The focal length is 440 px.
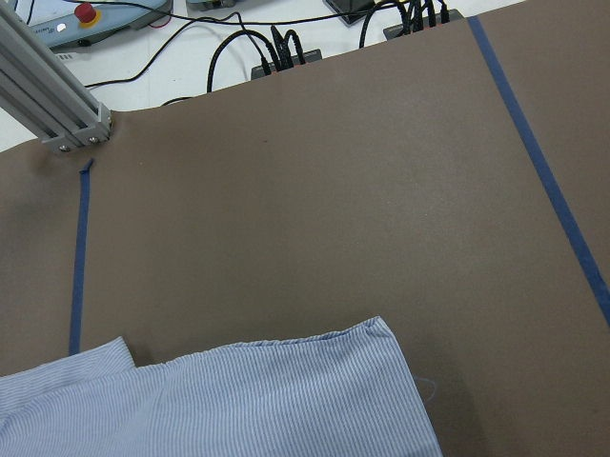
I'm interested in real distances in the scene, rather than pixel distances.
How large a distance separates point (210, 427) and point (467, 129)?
30.8 cm

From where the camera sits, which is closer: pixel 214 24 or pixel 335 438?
pixel 335 438

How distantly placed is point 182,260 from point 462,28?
0.34m

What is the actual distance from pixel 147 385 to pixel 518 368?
265 millimetres

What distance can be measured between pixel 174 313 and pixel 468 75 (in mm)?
327

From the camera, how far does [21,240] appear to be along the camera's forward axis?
0.42 metres

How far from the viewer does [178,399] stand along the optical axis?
0.32 metres

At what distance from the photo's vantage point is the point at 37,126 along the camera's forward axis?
16.34 inches

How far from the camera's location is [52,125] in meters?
0.42

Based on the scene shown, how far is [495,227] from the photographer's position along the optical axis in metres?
0.33

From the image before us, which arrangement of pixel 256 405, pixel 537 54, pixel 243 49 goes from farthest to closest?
pixel 243 49, pixel 537 54, pixel 256 405

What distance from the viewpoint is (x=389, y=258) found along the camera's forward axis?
0.34 m

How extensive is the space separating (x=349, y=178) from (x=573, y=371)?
21.2 cm

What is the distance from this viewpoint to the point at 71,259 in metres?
0.40

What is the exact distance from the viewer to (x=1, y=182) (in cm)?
45.9

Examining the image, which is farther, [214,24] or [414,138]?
[214,24]

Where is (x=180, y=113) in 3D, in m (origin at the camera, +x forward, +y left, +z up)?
(0.446, 0.127, 0.115)

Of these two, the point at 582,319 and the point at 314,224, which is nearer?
the point at 582,319

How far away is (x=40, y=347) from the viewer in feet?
1.21

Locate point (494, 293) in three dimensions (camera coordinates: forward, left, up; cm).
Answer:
(31.1, -13.3, -4.7)

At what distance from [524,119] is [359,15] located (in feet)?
1.05

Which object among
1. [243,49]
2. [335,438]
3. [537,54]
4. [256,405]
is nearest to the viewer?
[335,438]

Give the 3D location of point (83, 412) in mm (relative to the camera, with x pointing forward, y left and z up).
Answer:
(335, 170, -142)
